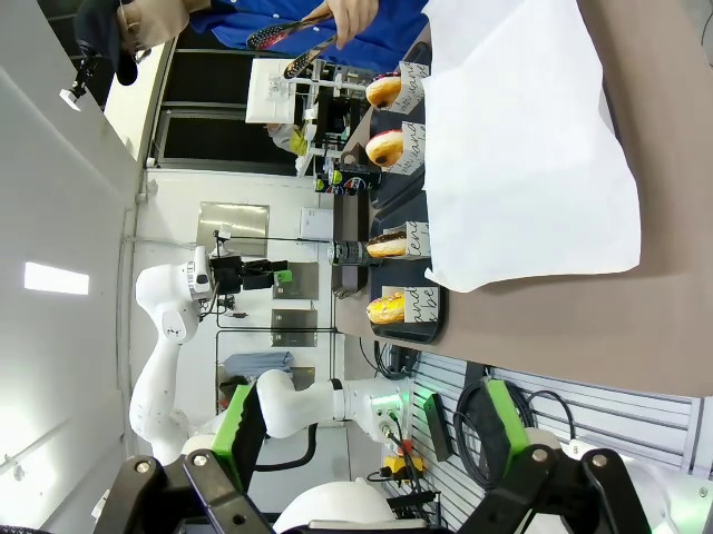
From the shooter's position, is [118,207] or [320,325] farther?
[320,325]

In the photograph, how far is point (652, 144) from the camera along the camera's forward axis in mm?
246

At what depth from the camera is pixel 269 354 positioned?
10.639 ft

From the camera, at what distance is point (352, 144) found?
1.094 metres

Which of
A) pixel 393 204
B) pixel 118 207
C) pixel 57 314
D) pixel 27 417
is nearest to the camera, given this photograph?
pixel 393 204

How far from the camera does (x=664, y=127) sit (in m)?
0.232

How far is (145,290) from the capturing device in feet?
2.574

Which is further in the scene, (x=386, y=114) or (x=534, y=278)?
(x=386, y=114)

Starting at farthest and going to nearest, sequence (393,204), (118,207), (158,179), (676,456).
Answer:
(158,179) → (118,207) → (393,204) → (676,456)

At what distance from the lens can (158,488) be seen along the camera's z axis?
0.096 meters

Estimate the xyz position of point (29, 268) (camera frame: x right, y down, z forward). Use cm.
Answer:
(-177.6, -3.4, 167.2)

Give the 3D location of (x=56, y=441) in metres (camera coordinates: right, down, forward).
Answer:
(-1.794, 0.991, 1.776)

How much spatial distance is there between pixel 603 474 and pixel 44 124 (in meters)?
2.563

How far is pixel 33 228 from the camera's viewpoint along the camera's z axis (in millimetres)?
1701

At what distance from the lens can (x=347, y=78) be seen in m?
2.639

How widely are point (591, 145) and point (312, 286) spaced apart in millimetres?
3213

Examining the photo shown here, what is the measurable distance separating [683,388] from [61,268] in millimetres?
2734

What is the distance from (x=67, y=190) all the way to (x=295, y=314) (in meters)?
2.061

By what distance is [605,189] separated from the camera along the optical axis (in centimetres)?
27.3

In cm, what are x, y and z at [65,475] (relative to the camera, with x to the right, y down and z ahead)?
(-179.5, 123.5, 178.6)

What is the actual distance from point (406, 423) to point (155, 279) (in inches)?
29.09

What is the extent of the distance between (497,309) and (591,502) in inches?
15.02
